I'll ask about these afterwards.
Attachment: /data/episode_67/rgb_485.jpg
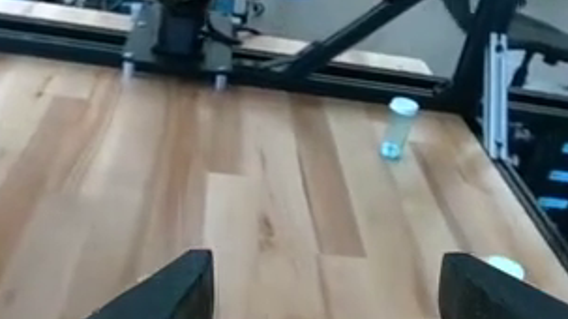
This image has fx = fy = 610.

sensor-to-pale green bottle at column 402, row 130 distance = 63.9cm
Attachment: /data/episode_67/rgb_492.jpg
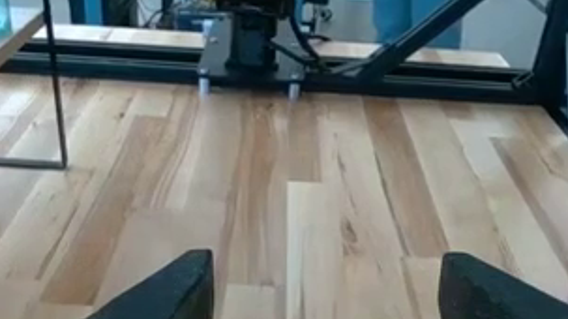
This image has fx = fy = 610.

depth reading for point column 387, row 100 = 73.9cm
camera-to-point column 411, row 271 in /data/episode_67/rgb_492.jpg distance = 46.9cm
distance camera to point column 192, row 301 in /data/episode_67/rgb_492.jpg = 8.4cm
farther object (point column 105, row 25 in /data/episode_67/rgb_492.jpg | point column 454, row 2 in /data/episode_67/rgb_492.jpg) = point column 105, row 25 in /data/episode_67/rgb_492.jpg
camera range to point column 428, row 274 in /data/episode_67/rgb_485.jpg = 49.2cm
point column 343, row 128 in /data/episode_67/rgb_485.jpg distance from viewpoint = 69.1cm
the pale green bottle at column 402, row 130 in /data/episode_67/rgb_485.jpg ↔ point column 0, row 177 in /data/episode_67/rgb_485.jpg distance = 38.7cm
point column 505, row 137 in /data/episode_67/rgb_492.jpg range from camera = 67.5cm
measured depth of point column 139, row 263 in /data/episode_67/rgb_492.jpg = 45.6cm
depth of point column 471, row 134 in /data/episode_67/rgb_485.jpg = 74.4cm
